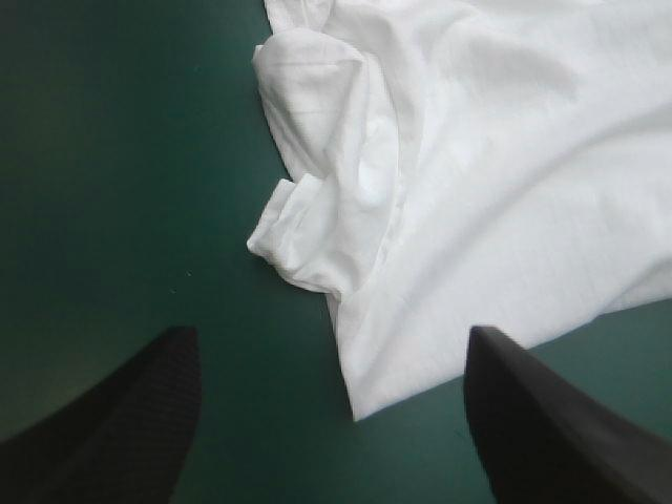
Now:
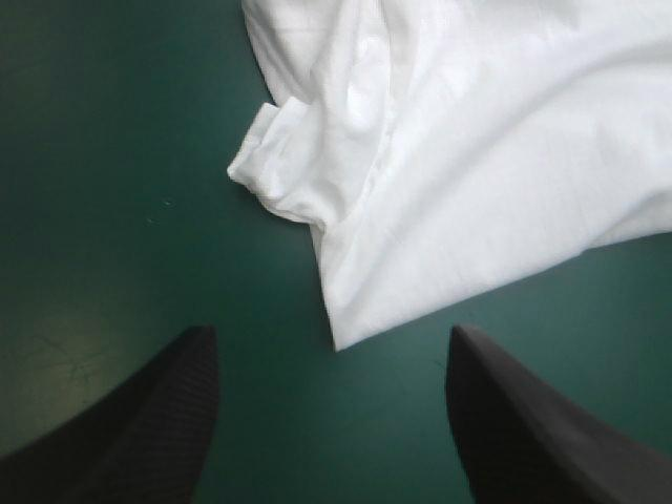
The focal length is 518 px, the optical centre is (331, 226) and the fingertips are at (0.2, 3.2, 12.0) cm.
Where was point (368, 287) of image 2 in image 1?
[385, 356]
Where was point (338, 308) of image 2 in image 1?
[355, 377]
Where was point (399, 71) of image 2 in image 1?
[407, 148]
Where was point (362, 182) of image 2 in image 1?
[375, 252]
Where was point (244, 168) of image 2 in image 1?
[262, 241]
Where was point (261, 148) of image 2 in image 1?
[279, 222]
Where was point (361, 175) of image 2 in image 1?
[374, 246]
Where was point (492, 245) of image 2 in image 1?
[505, 312]
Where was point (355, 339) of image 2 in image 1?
[373, 409]
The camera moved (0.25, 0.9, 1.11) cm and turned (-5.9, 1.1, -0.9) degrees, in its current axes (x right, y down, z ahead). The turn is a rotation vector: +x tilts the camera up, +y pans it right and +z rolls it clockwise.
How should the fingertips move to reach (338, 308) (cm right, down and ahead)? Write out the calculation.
Same point in image 1: (355, 377)
Lens distortion: small
With the camera's turn undone = (355, 377) rotated by (5.9, -1.1, 0.9) degrees = (343, 321)
Disparity in y = 321 - 308 = 13 px
Pixels from centre = 321 - 226 = 95 px
Depth = (focal length × move down - pixels from centre × move ahead) / disparity = (518 × 0.9 - 95 × 1.11) / 13 = (466.2 - 105.45) / 13 = 360.75 / 13 = 27.8 cm
Right of the camera = (x - centre x) × depth / focal length = (338 - 331) × 27.8 / 518 = 0.4 cm
Down from the camera = (y - centre y) × depth / focal length = (308 - 226) × 27.8 / 518 = 4.4 cm
From the fingertips = (right, down, depth) - fingertips = (0.4, 4.4, 27.8) - (0.2, 3.2, 12.0) = (0.2, 1.2, 15.8) cm
Between the fingers? no
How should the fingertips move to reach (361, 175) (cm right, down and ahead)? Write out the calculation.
Same point in image 1: (374, 246)
Lens distortion: small
With the camera's turn undone = (374, 246) rotated by (5.9, -1.1, 0.9) degrees = (364, 193)
Disparity in y = 193 - 175 = 18 px
Pixels from centre = 193 - 226 = -33 px
Depth = (focal length × move down - pixels from centre × move ahead) / disparity = (518 × 0.9 - (-33) × 1.11) / 18 = (466.2 - (-36.63)) / 18 = 502.83 / 18 = 27.9 cm
Right of the camera = (x - centre x) × depth / focal length = (361 - 331) × 27.9 / 518 = 1.6 cm
Down from the camera = (y - centre y) × depth / focal length = (175 - 226) × 27.9 / 518 = -2.7 cm
From the fingertips = (right, down, depth) - fingertips = (1.6, -2.7, 27.9) - (0.2, 3.2, 12.0) = (1.4, -5.9, 15.9) cm
Between the fingers? no
